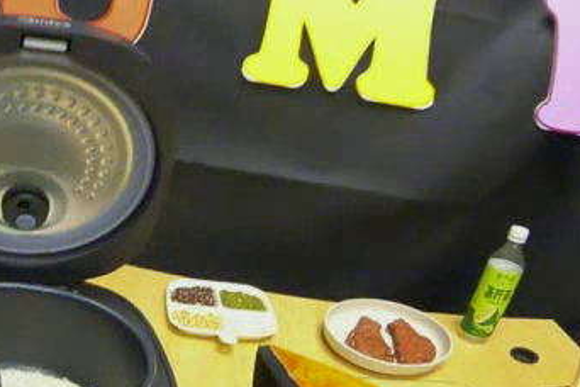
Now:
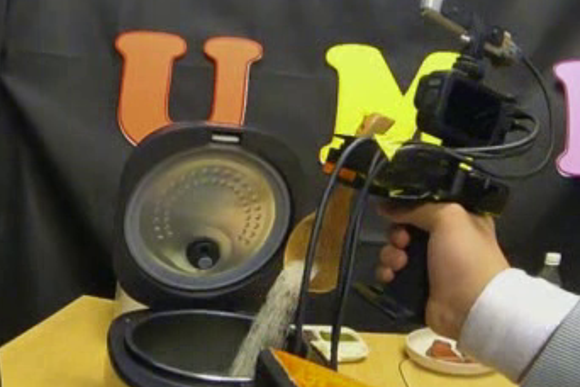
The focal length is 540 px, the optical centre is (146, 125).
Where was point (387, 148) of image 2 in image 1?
moved
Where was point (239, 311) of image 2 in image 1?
[70, 284]
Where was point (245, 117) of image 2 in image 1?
[150, 12]
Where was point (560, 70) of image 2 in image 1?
[552, 1]
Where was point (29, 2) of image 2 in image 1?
out of view
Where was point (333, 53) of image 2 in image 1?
out of view
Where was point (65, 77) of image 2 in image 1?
out of view
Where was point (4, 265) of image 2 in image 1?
out of view
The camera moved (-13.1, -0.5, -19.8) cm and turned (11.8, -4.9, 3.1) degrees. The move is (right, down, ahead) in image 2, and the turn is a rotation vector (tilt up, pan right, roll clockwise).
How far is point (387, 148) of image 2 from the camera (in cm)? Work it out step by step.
In image 1: it moved, so can't triangulate
Estimated depth ≈ 32.6 cm
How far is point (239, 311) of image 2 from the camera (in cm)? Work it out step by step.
In image 1: (70, 284)
Lens distortion: too large to triangulate
Estimated depth ≈ 61.3 cm
